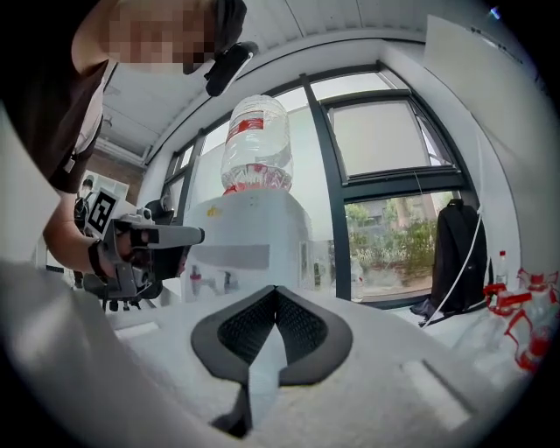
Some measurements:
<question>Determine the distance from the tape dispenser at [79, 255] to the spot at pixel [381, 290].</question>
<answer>I'd need a view that shows the tape dispenser, and this one doesn't.</answer>
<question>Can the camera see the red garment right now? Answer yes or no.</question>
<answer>No.</answer>
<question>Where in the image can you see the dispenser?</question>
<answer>[254, 223]</answer>
